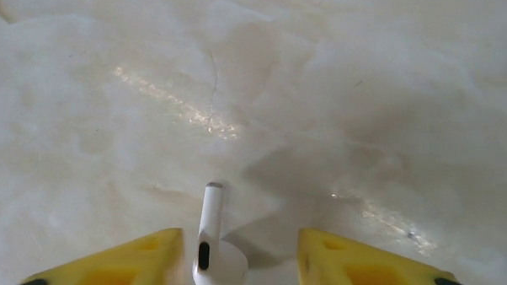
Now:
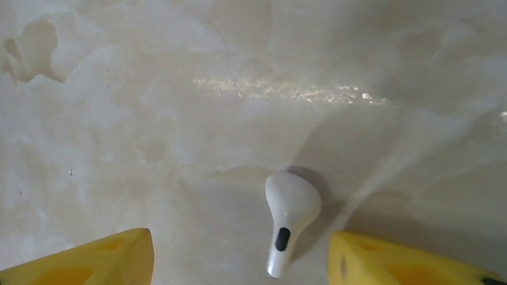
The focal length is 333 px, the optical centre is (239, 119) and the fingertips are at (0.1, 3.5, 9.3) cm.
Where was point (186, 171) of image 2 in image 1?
[122, 176]
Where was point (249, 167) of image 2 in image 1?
[190, 196]
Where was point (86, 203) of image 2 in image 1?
out of view
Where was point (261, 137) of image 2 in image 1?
[213, 175]
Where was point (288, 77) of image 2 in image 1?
[259, 136]
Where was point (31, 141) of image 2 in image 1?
out of view
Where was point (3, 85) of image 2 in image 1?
out of view
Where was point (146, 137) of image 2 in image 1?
[90, 125]
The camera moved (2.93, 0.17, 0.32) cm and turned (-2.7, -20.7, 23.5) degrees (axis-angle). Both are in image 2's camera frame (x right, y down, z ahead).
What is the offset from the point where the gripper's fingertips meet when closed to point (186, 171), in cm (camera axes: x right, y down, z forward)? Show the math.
Match in image 1: (122, 176)
Lens distortion: small
With the camera's turn undone = (122, 176) rotated by (2.7, 20.7, -23.5) degrees = (271, 174)
Parallax in x = 271 − 186 = 85 px
Pixels from centre = 271 − 239 = 32 px
Depth = (focal length × move right − pixels from centre × move ahead) / parallax = (333 × 2.93 − 32 × 0.32) / 85 = (975.69 − 10.24) / 85 = 965.45 / 85 = 11.4 cm
Right of the camera = (x − centre x) × depth / focal length = (186 − 239) × 11.4 / 333 = -1.8 cm
Down from the camera = (y − centre y) × depth / focal length = (171 − 119) × 11.4 / 333 = 1.8 cm
From the fingertips = (right, down, depth) − fingertips = (-1.8, 1.8, 11.4) − (0.1, 3.5, 9.3) = (-1.9, -1.7, 2.1) cm
Is that point where the fingertips would close? no
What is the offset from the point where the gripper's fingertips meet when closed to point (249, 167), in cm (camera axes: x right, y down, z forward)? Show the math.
Match in image 1: (190, 196)
Lens distortion: small
With the camera's turn undone = (190, 196) rotated by (2.7, 20.7, -23.5) degrees = (341, 170)
Parallax in x = 341 − 249 = 92 px
Pixels from centre = 341 − 239 = 102 px
Depth = (focal length × move right − pixels from centre × move ahead) / parallax = (333 × 2.93 − 102 × 0.32) / 92 = (975.69 − 32.64) / 92 = 943.05 / 92 = 10.3 cm
Right of the camera = (x − centre x) × depth / focal length = (249 − 239) × 10.3 / 333 = 0.3 cm
Down from the camera = (y − centre y) × depth / focal length = (167 − 119) × 10.3 / 333 = 1.5 cm
From the fingertips = (right, down, depth) − fingertips = (0.3, 1.5, 10.3) − (0.1, 3.5, 9.3) = (0.2, -2.0, 1.0) cm
Is that point where the fingertips would close? no
